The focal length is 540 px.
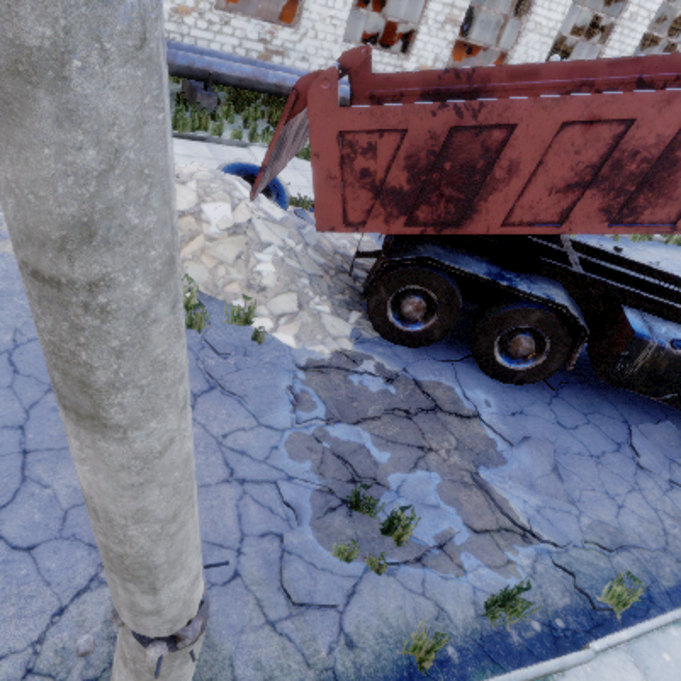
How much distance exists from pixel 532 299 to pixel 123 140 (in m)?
7.10

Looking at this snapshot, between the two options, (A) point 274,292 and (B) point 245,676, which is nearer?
(B) point 245,676

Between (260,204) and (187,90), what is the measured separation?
8.04 metres

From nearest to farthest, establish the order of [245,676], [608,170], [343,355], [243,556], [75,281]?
1. [75,281]
2. [245,676]
3. [243,556]
4. [608,170]
5. [343,355]

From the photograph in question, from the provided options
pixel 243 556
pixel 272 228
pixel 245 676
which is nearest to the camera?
pixel 245 676

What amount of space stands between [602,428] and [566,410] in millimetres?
523

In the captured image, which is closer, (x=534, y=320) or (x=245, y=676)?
(x=245, y=676)

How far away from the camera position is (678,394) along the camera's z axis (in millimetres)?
7408

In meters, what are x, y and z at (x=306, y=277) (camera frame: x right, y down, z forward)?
(-0.54, -0.93, 8.28)

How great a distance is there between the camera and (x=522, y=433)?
23.6 feet

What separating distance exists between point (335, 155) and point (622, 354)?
440cm

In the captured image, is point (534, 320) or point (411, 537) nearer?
point (411, 537)

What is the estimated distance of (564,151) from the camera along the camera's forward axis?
20.4 ft

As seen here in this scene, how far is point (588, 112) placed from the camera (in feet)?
19.6

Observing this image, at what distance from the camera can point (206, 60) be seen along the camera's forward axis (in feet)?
45.0

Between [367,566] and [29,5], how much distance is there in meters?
4.83

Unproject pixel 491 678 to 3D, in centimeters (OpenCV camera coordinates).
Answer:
(118, 268, 425)

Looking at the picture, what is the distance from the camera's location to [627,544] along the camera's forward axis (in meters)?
6.07

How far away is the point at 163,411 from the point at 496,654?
4306 millimetres

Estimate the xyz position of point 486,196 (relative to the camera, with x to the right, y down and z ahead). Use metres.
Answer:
(1.66, -1.64, 6.54)

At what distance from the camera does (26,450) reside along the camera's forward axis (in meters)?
4.70

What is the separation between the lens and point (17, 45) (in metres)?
0.92

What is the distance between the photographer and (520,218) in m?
6.64
